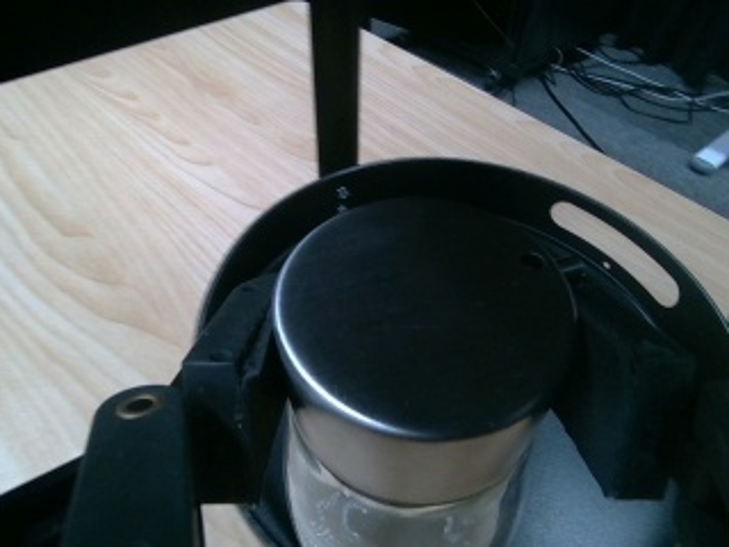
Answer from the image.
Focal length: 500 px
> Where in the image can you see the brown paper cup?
This photo doesn't show any brown paper cup.
> Which is the closer of the two, the spot at pixel (x=149, y=365) or the spot at pixel (x=470, y=167)?
Going with the spot at pixel (x=149, y=365).
> Is there a metal-lidded jar in view?
yes
> The spot at pixel (x=74, y=96) and the spot at pixel (x=249, y=62): distance (cm)? A rough figure will do.
I'd say 15 centimeters.
